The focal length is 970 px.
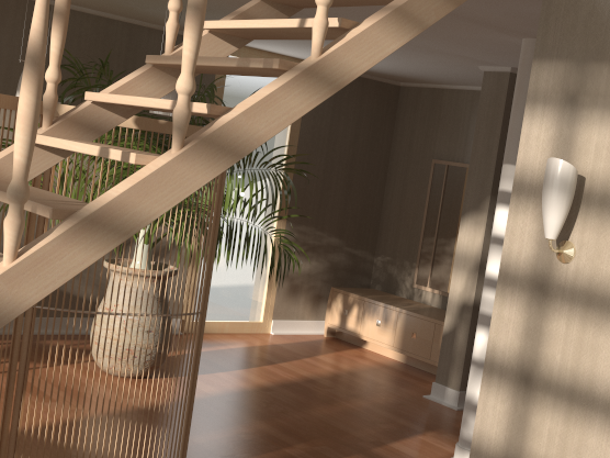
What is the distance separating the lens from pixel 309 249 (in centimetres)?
876

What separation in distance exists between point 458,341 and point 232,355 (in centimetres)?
180

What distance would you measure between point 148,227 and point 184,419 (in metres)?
2.42

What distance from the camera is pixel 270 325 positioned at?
8.63 m

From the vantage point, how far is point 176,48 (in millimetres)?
3742

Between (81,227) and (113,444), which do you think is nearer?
(81,227)

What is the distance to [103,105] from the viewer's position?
3575 millimetres

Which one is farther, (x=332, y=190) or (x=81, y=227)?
(x=332, y=190)

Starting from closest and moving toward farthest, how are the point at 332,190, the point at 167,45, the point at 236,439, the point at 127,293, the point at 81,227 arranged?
1. the point at 81,227
2. the point at 167,45
3. the point at 236,439
4. the point at 127,293
5. the point at 332,190

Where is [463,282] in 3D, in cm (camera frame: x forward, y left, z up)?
(680, -112, -38)

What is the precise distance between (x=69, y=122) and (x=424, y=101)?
5709 mm

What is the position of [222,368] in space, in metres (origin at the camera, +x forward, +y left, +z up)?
(7.05, 0.59, -1.00)

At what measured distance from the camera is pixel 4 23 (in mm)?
6942

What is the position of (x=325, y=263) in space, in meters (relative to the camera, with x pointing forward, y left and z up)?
(8.88, -0.19, -0.31)

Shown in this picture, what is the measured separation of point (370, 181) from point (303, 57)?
4.71 ft

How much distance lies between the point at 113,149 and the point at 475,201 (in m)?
4.30

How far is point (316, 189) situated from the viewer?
870 centimetres

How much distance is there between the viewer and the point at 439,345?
765cm

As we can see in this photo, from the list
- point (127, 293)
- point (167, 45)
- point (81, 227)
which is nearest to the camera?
point (81, 227)

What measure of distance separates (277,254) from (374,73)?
1807 millimetres

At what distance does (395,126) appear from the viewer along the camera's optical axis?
9121 mm

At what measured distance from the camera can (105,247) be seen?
2639 mm

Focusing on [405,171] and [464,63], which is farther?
[405,171]
